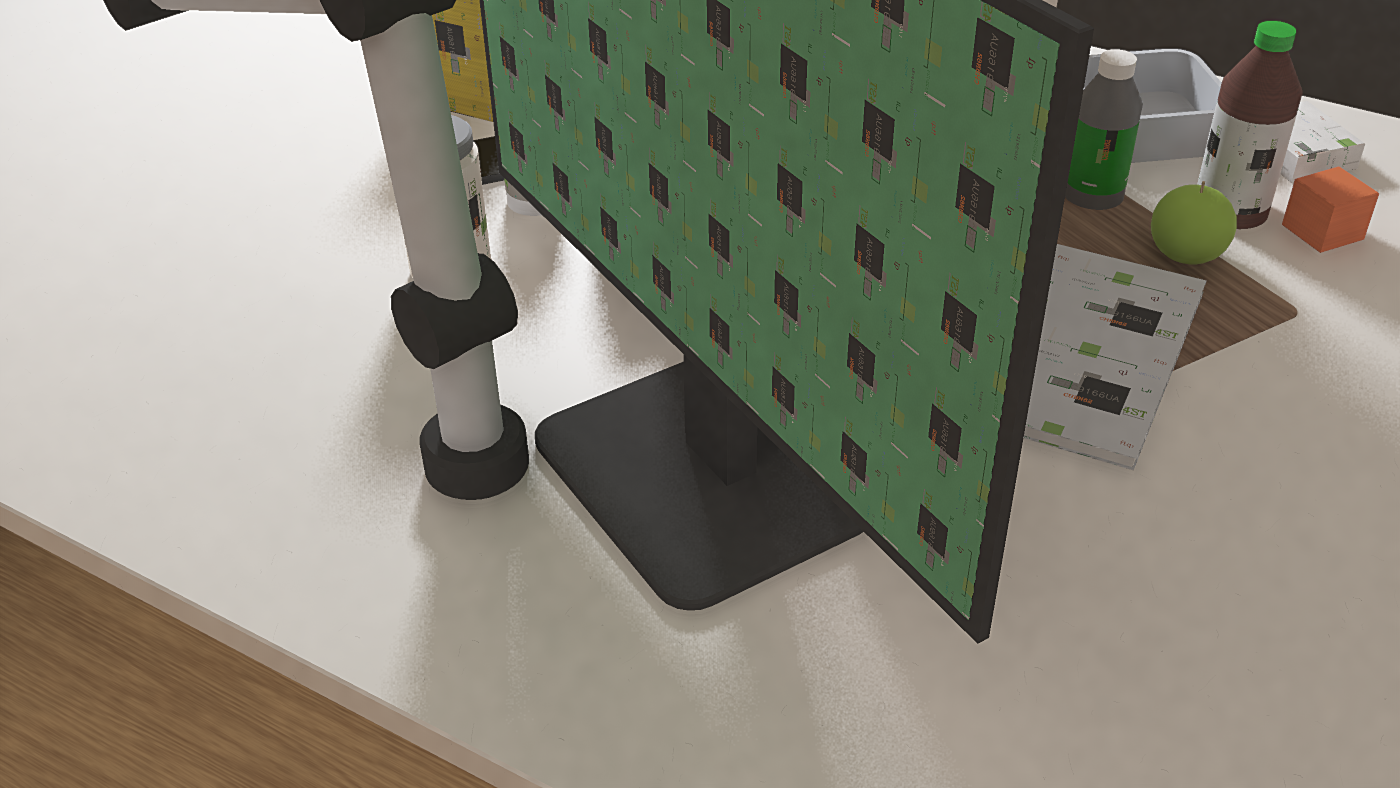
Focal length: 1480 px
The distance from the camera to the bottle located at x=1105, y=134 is 127 cm.
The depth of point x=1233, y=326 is 119 cm.
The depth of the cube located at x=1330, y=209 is 124 cm.
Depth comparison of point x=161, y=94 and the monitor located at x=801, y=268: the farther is point x=161, y=94.
